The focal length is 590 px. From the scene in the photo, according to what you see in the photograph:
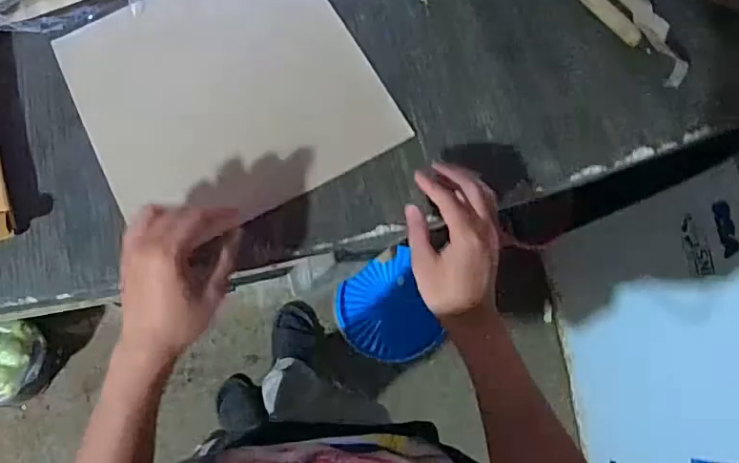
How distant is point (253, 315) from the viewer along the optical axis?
1450 mm

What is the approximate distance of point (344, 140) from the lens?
563 mm

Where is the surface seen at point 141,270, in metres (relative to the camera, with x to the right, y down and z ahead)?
(-0.172, 0.034, 0.425)

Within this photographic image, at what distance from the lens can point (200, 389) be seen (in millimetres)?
1414

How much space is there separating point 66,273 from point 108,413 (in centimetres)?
16.3

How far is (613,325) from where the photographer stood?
53.81 inches

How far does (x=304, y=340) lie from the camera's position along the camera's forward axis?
54.63 inches

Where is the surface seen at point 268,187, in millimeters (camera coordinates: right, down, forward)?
(-93, -41, 540)

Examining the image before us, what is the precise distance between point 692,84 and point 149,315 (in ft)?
2.337

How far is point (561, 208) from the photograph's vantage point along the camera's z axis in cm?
125.1

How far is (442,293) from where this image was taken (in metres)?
0.513

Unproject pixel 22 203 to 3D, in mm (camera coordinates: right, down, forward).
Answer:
(-330, -18, 494)

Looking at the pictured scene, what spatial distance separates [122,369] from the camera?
419 millimetres

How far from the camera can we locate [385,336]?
4.077 feet
